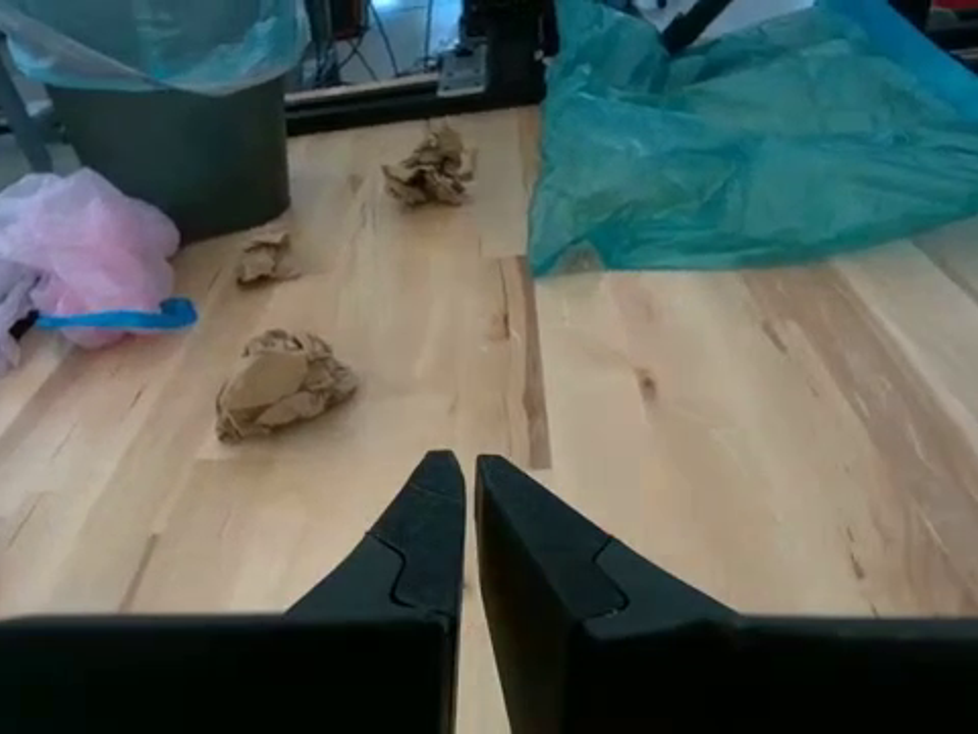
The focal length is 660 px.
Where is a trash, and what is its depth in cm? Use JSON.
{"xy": [292, 380], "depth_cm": 31.8}
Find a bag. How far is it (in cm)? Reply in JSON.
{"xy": [210, 47], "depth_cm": 43.6}
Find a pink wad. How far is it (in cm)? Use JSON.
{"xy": [60, 247], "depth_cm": 40.2}
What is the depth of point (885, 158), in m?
0.42
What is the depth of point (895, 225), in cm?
38.3
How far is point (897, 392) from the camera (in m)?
0.28
